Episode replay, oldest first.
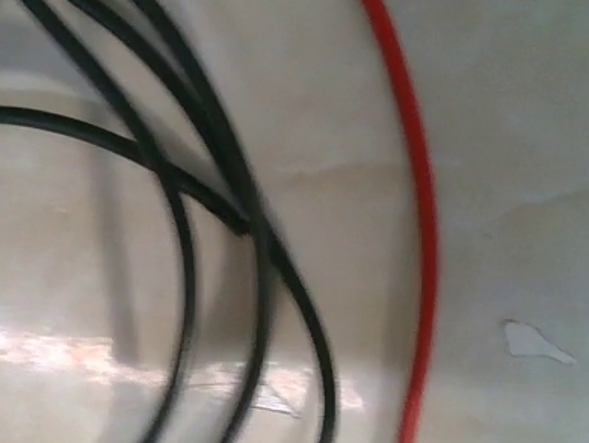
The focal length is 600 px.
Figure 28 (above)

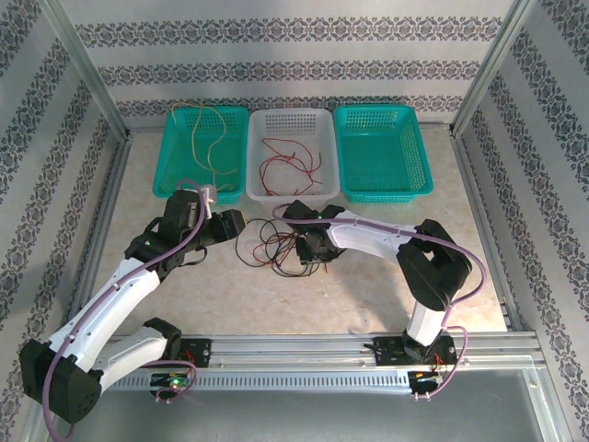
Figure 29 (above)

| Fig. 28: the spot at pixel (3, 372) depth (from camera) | 11.3 centimeters |
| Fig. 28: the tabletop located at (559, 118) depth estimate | 11.0 centimeters |
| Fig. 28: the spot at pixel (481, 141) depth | 11.0 centimeters |
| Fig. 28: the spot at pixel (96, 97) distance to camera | 10.3 centimeters |
